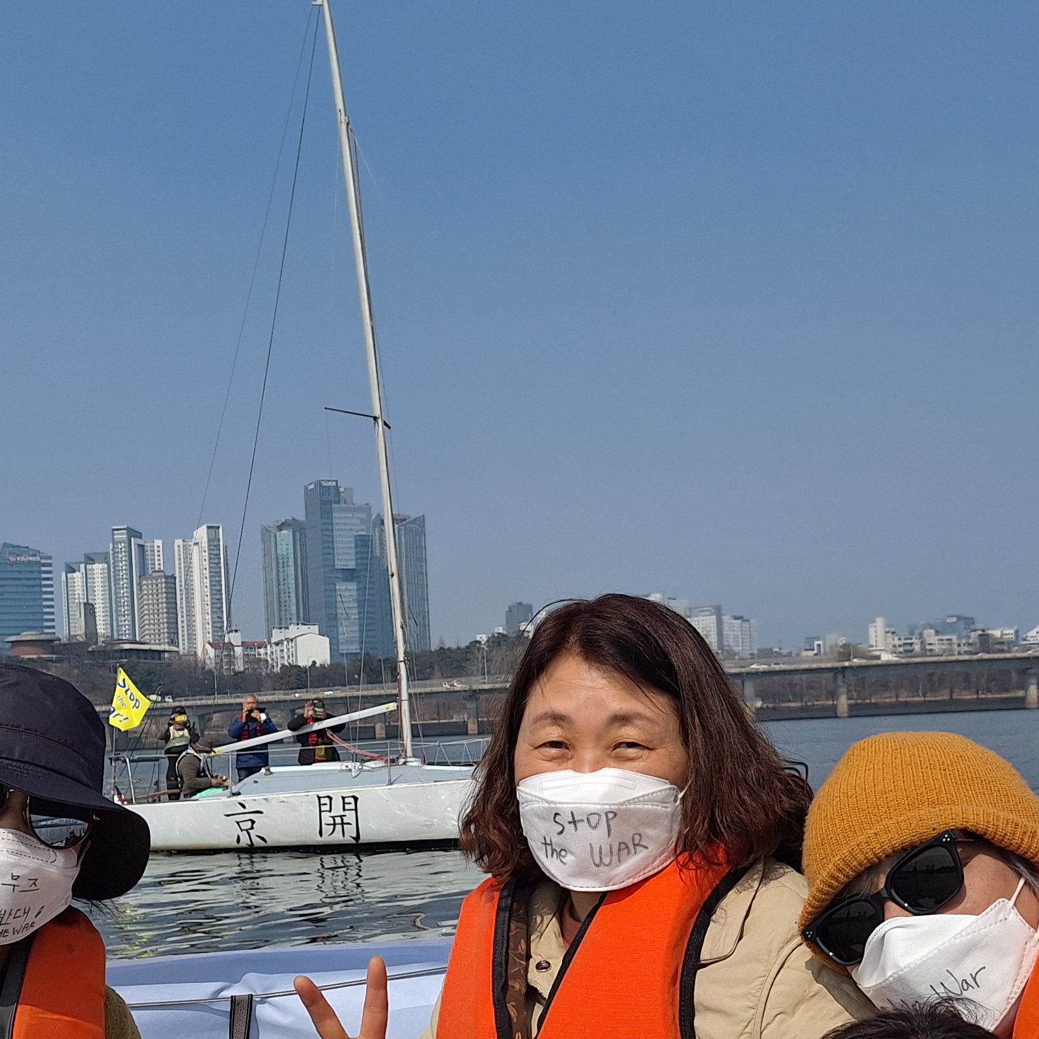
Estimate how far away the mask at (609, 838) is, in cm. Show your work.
Edge pixels: (519, 823), (681, 823)
Physical size ≈ 12.0 cm
Size in pixels = 681 - 519 = 162 px
Focal length ≈ 1760 px
Depth = focal length × physical size / size in pixels = 1760 × 12.0 / 162 = 130.4 cm
